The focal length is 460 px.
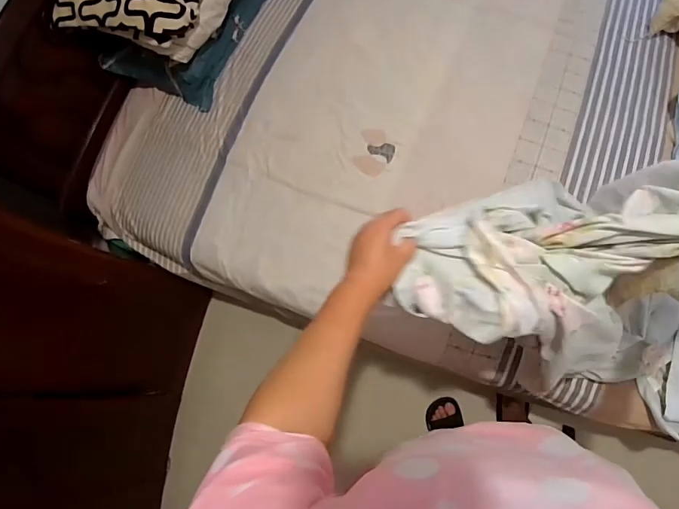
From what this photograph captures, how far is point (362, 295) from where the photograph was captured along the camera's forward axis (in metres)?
0.550

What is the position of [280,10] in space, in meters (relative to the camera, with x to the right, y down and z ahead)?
(-0.233, -0.755, 1.323)

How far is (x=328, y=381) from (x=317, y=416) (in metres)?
0.040

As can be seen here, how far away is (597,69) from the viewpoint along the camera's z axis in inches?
40.28

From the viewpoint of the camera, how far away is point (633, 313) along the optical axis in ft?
2.637

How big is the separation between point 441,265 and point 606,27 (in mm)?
1012

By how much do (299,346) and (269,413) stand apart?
0.087 meters

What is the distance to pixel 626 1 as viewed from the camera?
3.465 feet

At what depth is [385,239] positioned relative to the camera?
0.582 meters

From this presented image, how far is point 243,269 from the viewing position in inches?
46.90

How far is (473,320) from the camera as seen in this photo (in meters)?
0.559

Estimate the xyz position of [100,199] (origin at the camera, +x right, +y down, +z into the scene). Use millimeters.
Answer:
(-829, -172, 1416)

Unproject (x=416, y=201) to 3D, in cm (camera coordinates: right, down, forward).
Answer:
(18.3, -12.7, 108.5)

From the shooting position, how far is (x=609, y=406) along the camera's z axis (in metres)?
0.904

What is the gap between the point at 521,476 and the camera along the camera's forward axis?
308 mm

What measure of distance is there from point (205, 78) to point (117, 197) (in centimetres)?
46.3
